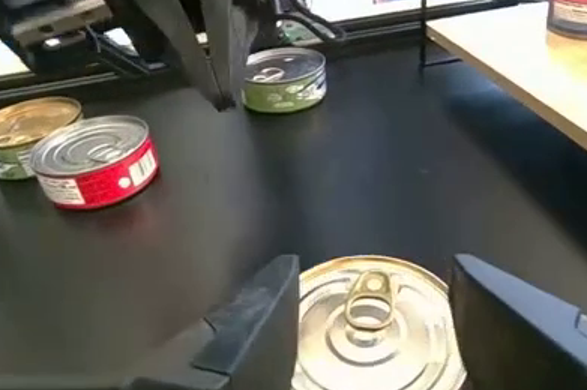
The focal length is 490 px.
Viewing the camera frame correctly, on which side of the gripper is the gold lid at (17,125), left or right? left
Taking max over x of the image's centre point and the gold lid, which would be picked, the centre or the object? the centre
